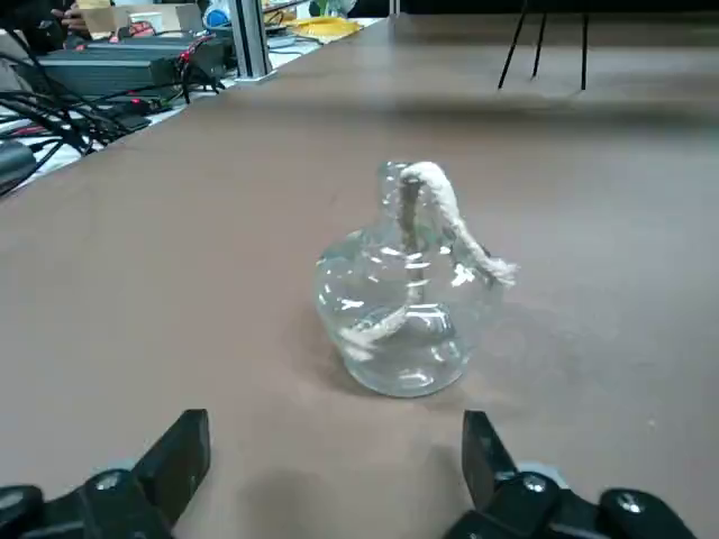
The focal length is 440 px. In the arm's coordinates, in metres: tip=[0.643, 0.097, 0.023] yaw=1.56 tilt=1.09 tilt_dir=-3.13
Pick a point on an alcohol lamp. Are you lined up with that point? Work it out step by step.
Alcohol lamp: at (399, 320)
Spot straight below the gripper: (343, 450)
Error right in the picture ≈ 0.024 m
Error up in the picture ≈ 0.027 m
Picture right, in the arm's axes = (cos(yaw), sin(yaw)) = (cos(1.56), sin(1.56)) = (0.011, 1.000)
Picture up, in the arm's axes = (-sin(yaw), cos(yaw)) = (-1.000, 0.011)
Move = error right × picture right + error up × picture up = 0.024 × (0.011, 1.000) + 0.027 × (-1.000, 0.011) = (-0.027, 0.024) m
Target = tip + move = (0.643, 0.097) + (-0.027, 0.024) = (0.616, 0.121) m
Distance to move = √((-0.027)² + 0.024²) = 0.036 m
Lined up (within 0.02 m)? 0.036 ≥ 0.02, so no
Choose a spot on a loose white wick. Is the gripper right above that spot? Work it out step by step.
Loose white wick: at (445, 213)
Spot straight below the gripper: (343, 450)
Error right in the picture ≈ 0.041 m
Error up in the picture ≈ 0.037 m
Picture right, in the arm's axes = (cos(yaw), sin(yaw)) = (cos(1.56), sin(1.56)) = (0.011, 1.000)
Picture up, in the arm's axes = (-sin(yaw), cos(yaw)) = (-1.000, 0.011)
Move = error right × picture right + error up × picture up = 0.041 × (0.011, 1.000) + 0.037 × (-1.000, 0.011) = (-0.037, 0.041) m
Target = tip + move = (0.643, 0.097) + (-0.037, 0.041) = (0.606, 0.138) m
Distance to move = √((-0.037)² + 0.041²) = 0.055 m
Lined up (within 0.02 m)? 0.055 ≥ 0.02, so no
